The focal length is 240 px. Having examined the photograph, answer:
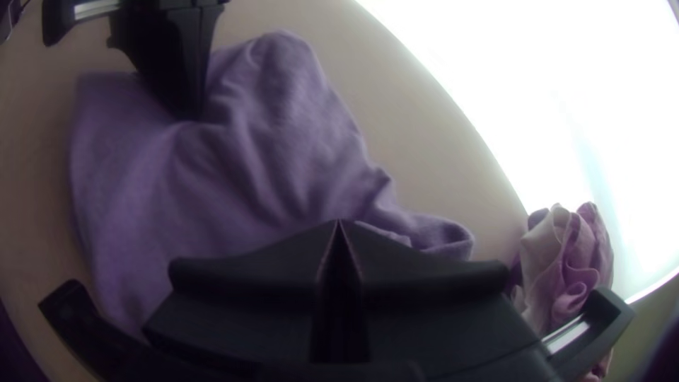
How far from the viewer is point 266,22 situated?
0.749 feet

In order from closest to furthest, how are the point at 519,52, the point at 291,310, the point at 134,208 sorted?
1. the point at 291,310
2. the point at 134,208
3. the point at 519,52

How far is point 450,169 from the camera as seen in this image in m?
0.252

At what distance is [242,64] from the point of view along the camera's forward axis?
0.143 m

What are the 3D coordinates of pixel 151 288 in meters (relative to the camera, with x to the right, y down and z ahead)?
(-0.087, 0.058, 0.074)

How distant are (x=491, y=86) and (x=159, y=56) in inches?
19.90

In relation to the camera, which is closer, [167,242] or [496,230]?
[167,242]

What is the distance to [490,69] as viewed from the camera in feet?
1.264

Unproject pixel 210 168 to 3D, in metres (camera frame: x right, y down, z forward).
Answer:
(-0.064, 0.003, 0.108)

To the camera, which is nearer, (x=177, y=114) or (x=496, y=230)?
(x=177, y=114)

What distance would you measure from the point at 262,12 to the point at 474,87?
1.326 ft

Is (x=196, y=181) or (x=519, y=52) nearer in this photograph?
(x=196, y=181)

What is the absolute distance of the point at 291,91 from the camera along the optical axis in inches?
5.34

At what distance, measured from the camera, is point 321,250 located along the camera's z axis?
6.2 centimetres

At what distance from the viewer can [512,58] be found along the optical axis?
1.139ft

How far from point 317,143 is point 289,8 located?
235mm

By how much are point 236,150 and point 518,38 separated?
0.499 m

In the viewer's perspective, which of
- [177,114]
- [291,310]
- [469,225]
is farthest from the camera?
[469,225]

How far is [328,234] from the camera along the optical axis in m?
0.077

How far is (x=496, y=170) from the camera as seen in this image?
316 millimetres

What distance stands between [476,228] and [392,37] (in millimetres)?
312

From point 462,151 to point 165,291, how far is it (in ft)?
1.056

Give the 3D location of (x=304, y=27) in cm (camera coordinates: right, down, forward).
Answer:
(-4.2, -16.0, 25.4)
